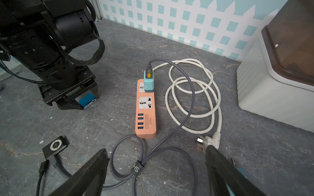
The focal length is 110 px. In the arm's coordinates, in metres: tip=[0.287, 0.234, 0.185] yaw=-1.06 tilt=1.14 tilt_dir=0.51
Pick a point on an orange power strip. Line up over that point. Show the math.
Orange power strip: at (146, 125)
Going straight down, the gripper lands at: (154, 176)
Offset right in the image ≈ -0.020 m
Offset up in the image ≈ 0.091 m
Image right, in the arm's axes = (cos(yaw), sin(yaw)) = (cos(-1.06), sin(-1.06)) = (0.489, -0.872)
Image up, in the arm's axes = (-sin(yaw), cos(yaw)) = (0.872, 0.489)
Move = offset right × image right + offset up × image up = -0.020 × (0.489, -0.872) + 0.091 × (0.872, 0.489) = (0.070, 0.062) m
Goal = tip + move = (0.287, 0.234) + (0.070, 0.062) = (0.357, 0.296) m
Distance to move = √(0.070² + 0.062²) = 0.094 m
Already lined up (within 0.02 m)? 0.094 ≥ 0.02, so no
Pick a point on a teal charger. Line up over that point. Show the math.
Teal charger: at (149, 83)
Going straight down, the gripper lands at: (154, 176)
Offset right in the image ≈ -0.017 m
Offset up in the image ≈ 0.177 m
Image right, in the arm's axes = (cos(yaw), sin(yaw)) = (cos(-1.06), sin(-1.06)) = (0.489, -0.872)
Image up, in the arm's axes = (-sin(yaw), cos(yaw)) = (0.872, 0.489)
Move = offset right × image right + offset up × image up = -0.017 × (0.489, -0.872) + 0.177 × (0.872, 0.489) = (0.146, 0.101) m
Goal = tip + move = (0.287, 0.234) + (0.146, 0.101) = (0.433, 0.335) m
Distance to move = √(0.146² + 0.101²) = 0.178 m
Already lined up (within 0.02 m)? 0.178 ≥ 0.02, so no
